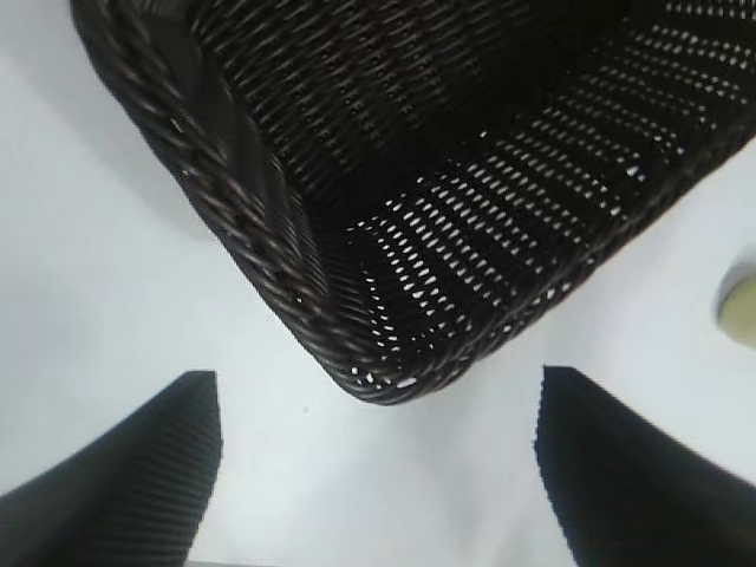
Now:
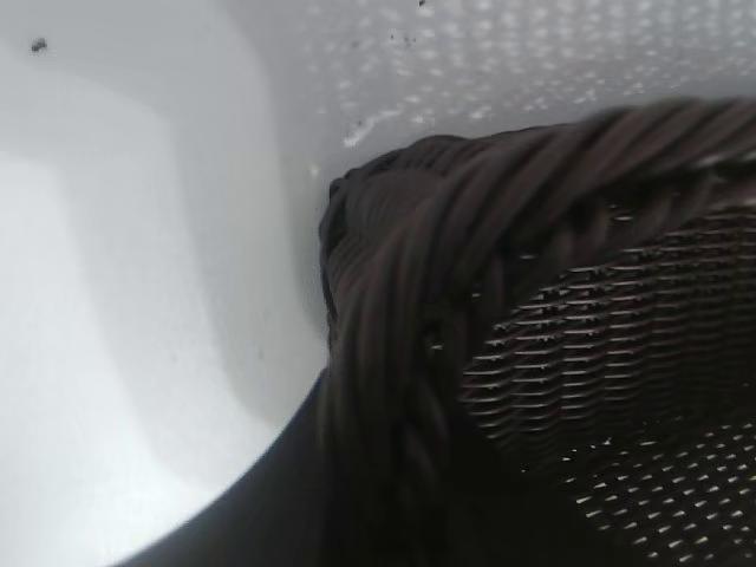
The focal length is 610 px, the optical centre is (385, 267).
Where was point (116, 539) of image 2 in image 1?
[161, 322]
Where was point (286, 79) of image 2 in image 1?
out of view
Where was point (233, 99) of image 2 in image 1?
out of view
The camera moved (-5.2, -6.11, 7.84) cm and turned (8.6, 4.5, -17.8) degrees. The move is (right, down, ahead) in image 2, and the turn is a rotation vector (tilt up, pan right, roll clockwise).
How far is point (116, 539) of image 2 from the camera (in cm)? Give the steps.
Same point in image 1: (161, 322)
Lens distortion: small
Corrected for the turn = (161, 322) rotated by (-8.6, -4.5, 17.8) degrees = (80, 335)
Parallax in y = 335 − 539 = -204 px
Pixels from centre = 335 − 267 = 68 px
Depth = (focal length × move down − pixels from centre × move ahead) ÷ parallax = (610 × (-6.11) − 68 × 7.84) ÷ (-204) = (-3727.1 − 533.12) ÷ (-204) = -4260.22 ÷ (-204) = 20.9 cm
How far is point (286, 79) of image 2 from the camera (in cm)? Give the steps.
Same point in image 1: out of view, so can't triangulate
Depth ≈ 17.5 cm
